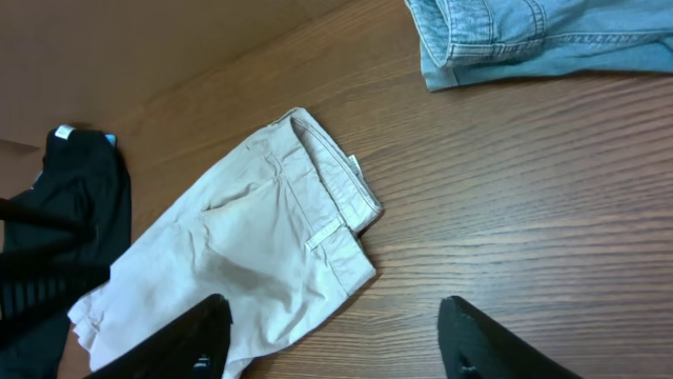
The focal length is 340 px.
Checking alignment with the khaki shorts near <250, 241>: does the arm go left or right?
Should be left.
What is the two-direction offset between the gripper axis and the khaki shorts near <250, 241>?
Go 108 mm left and 173 mm down.
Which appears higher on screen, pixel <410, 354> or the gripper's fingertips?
In the photo, the gripper's fingertips appear higher than pixel <410, 354>.
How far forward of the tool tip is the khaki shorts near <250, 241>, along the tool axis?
Looks like 297 mm.
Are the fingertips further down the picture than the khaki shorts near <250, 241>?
Yes.
